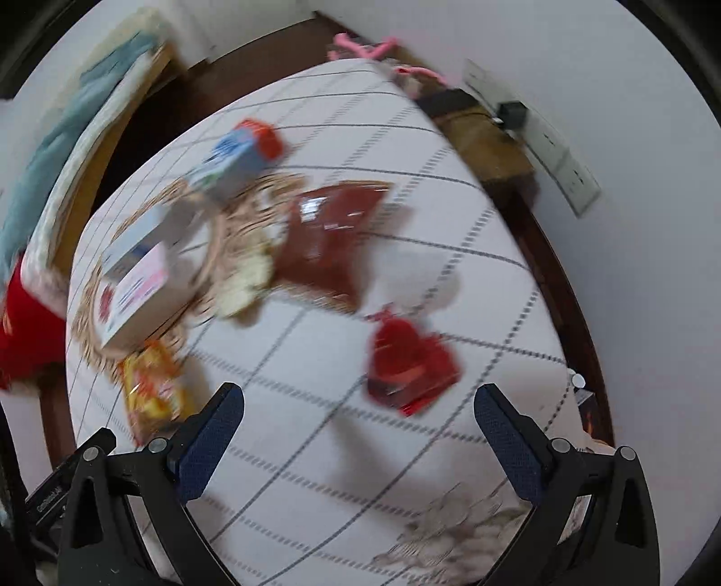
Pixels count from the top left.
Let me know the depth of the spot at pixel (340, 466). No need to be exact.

149 millimetres

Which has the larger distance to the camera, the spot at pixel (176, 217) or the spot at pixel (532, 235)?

The spot at pixel (532, 235)

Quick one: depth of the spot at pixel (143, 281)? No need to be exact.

171 millimetres

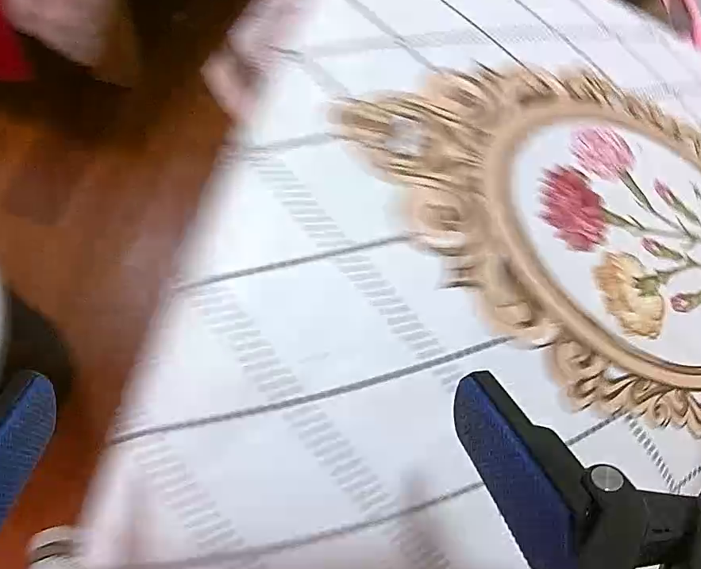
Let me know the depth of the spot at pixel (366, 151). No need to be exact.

220 millimetres

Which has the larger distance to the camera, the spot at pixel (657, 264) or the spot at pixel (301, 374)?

The spot at pixel (657, 264)

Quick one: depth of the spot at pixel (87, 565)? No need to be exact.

152 millimetres

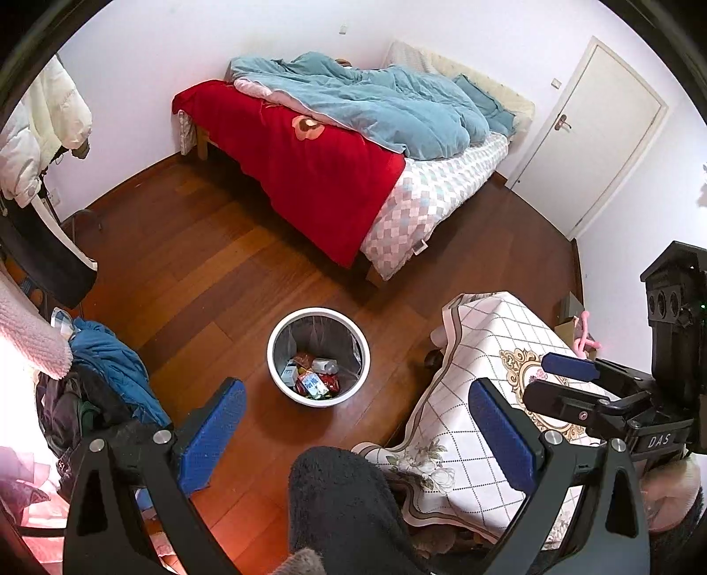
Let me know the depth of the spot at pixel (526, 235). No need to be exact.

1794 millimetres

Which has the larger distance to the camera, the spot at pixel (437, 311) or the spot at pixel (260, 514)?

The spot at pixel (437, 311)

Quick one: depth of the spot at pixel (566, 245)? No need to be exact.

2028 millimetres

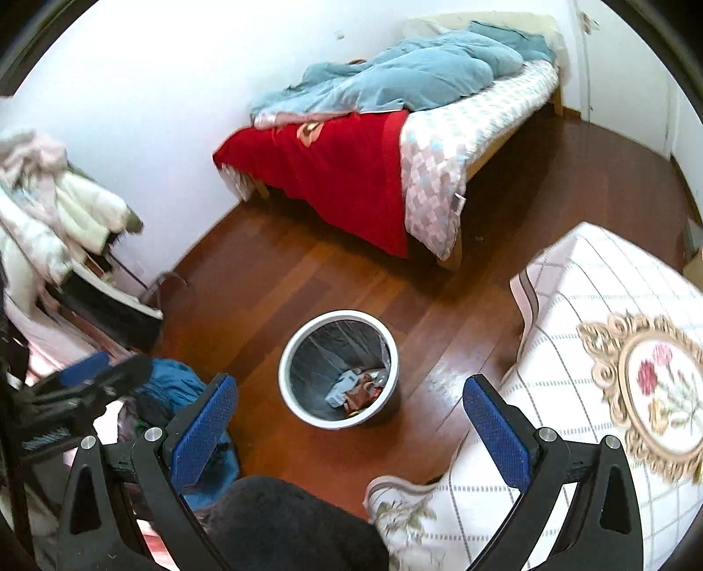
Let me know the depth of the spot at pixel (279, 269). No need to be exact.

1171 millimetres

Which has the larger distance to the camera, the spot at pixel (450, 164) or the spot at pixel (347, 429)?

The spot at pixel (347, 429)

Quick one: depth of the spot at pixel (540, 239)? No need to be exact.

805 millimetres

